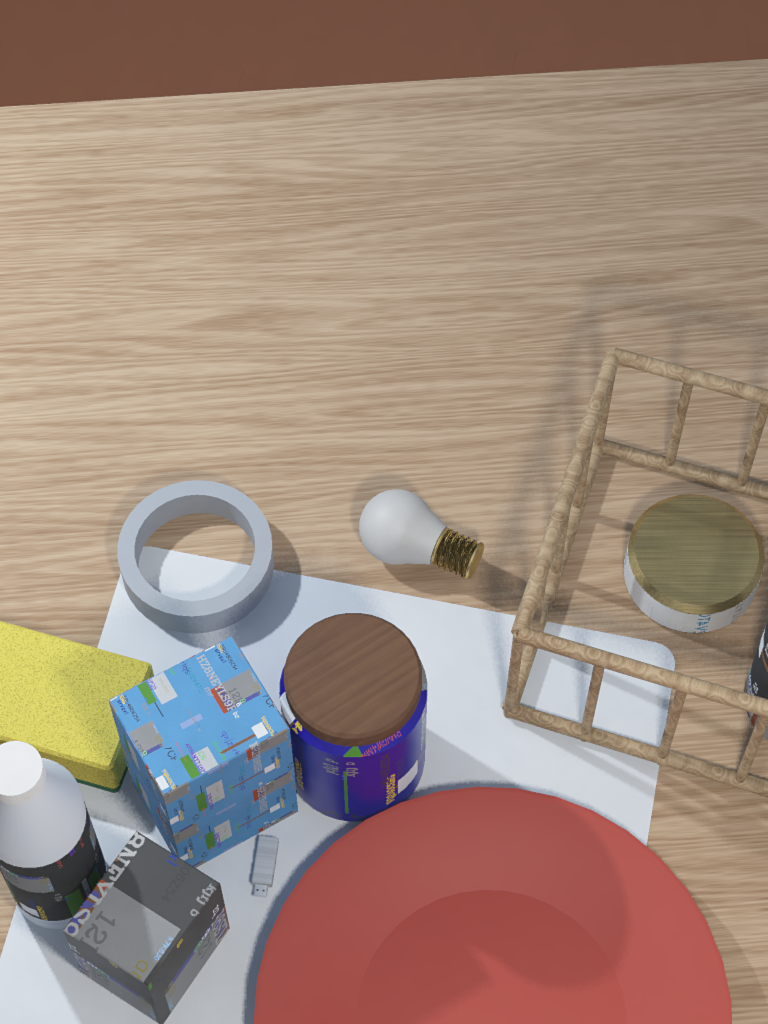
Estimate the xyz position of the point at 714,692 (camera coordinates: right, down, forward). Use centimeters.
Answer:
(18.3, 10.0, 112.9)

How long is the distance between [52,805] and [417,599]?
1.021 feet

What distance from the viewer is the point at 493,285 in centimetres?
140.8

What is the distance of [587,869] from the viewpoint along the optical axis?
118.7cm

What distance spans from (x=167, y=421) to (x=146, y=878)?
0.354 meters

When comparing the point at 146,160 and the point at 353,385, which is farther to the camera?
the point at 146,160

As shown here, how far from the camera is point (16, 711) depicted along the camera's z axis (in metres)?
1.209

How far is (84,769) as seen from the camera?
1.203 m

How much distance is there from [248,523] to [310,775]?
19.5 centimetres

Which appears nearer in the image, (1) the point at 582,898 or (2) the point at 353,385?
(1) the point at 582,898

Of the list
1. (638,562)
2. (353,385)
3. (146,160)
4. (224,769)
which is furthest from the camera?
(146,160)

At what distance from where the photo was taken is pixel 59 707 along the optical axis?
121.0 cm

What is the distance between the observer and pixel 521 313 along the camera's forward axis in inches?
54.99

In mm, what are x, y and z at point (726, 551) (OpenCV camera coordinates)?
(213, 25, 1265)

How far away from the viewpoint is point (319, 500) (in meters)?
1.324

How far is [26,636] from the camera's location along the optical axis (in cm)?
123.3

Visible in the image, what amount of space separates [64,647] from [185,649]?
0.081 meters
